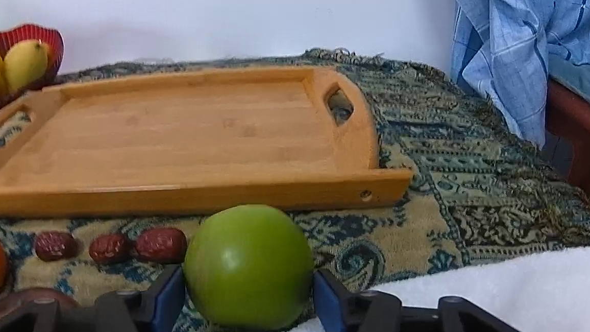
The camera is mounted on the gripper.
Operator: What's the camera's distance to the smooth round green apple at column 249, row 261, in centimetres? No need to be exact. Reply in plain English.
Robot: The depth of the smooth round green apple at column 249, row 261 is 12 centimetres.
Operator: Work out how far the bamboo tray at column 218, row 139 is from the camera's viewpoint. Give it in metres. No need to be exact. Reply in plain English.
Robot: The bamboo tray at column 218, row 139 is at a depth of 0.32 metres.
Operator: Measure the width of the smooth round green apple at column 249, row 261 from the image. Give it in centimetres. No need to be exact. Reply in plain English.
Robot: The width across the smooth round green apple at column 249, row 261 works out to 4 centimetres.
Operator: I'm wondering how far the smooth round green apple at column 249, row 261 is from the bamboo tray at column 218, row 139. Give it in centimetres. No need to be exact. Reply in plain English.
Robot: distance from the bamboo tray at column 218, row 139 to the smooth round green apple at column 249, row 261 is roughly 21 centimetres
